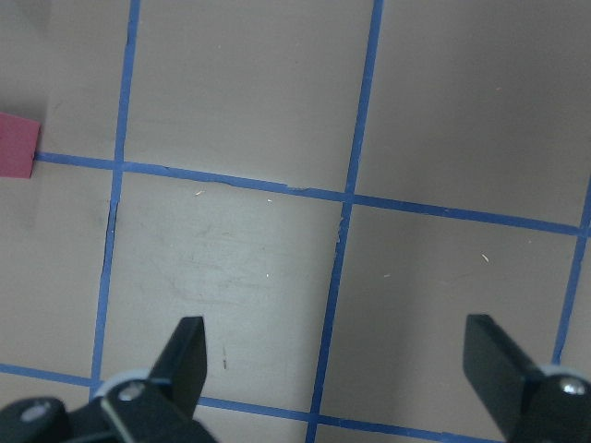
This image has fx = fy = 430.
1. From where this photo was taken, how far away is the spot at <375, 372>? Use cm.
45.5 centimetres
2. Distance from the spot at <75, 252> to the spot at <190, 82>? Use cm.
21.5 centimetres
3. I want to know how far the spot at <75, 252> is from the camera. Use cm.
45.4 centimetres
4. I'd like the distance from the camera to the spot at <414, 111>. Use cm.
43.0 centimetres
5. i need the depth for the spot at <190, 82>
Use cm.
43.5 centimetres
